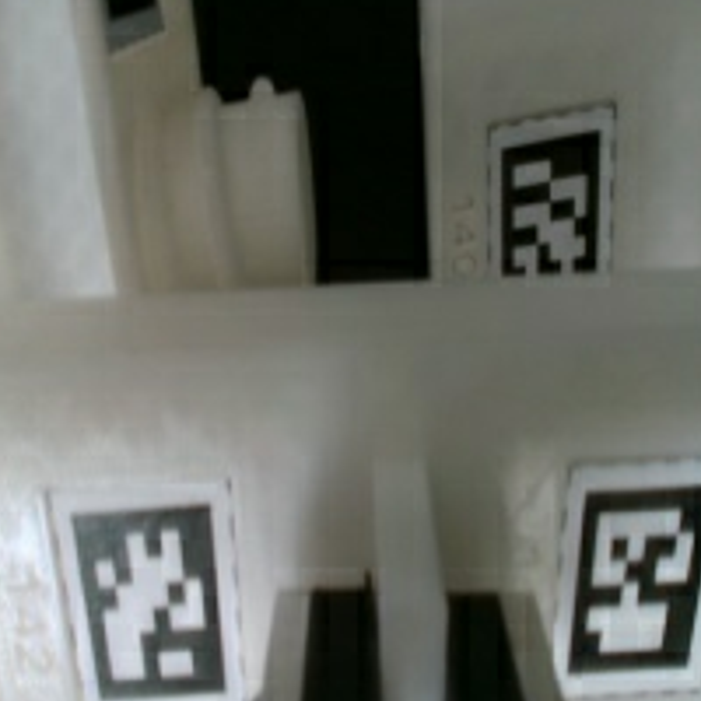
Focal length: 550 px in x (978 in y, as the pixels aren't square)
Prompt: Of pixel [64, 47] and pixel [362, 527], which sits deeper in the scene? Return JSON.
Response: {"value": "pixel [64, 47]"}

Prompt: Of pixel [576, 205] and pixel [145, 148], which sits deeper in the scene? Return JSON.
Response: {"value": "pixel [576, 205]"}

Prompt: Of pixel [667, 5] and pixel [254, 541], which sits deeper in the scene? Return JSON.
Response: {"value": "pixel [667, 5]"}

